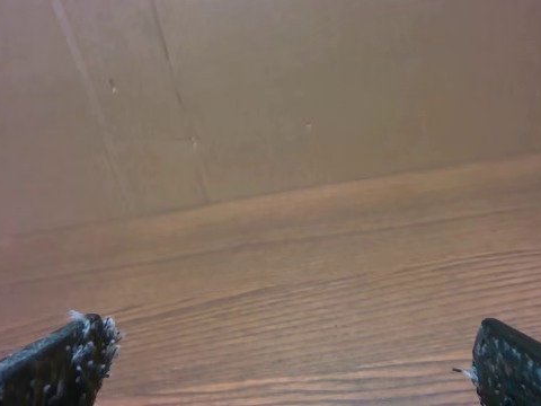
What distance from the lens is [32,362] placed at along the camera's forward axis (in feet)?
0.236

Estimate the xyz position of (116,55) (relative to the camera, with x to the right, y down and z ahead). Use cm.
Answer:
(-23.2, -22.4, 57.0)

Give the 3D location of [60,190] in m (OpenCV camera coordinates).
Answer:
(-0.371, -0.023, 0.674)

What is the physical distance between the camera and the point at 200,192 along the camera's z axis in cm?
65.9

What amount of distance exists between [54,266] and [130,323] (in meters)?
0.237

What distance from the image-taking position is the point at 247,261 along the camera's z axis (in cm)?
47.1

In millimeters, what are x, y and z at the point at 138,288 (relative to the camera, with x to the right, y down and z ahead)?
(-164, 106, 469)

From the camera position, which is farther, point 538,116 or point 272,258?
point 538,116

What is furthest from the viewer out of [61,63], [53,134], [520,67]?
[53,134]

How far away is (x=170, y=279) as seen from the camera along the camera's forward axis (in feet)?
1.547

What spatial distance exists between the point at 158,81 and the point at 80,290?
12.75 inches

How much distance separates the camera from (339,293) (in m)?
0.376

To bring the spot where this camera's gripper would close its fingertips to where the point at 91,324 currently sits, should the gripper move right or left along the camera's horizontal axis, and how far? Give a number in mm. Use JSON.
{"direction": "left", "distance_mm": 49}

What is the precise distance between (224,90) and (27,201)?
1.370 feet

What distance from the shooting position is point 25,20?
55.7 centimetres

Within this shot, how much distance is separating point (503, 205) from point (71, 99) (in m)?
0.659

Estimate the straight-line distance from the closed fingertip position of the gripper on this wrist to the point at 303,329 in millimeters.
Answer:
263

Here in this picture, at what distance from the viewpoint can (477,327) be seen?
29.8 centimetres

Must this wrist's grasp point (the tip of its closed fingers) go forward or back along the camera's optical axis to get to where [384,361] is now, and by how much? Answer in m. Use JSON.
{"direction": "forward", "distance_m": 0.197}

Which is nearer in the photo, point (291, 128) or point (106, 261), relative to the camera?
point (106, 261)

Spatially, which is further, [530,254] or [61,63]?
[61,63]

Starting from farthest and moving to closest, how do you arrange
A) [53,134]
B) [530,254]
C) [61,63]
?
[53,134]
[61,63]
[530,254]

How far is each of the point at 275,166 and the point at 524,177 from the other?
38.5 cm

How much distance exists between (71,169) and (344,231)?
483mm

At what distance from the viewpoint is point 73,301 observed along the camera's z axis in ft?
1.550

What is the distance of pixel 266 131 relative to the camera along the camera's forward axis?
0.605m

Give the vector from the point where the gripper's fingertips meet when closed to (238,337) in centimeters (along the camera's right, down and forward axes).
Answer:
(-3.7, 9.4, 25.8)
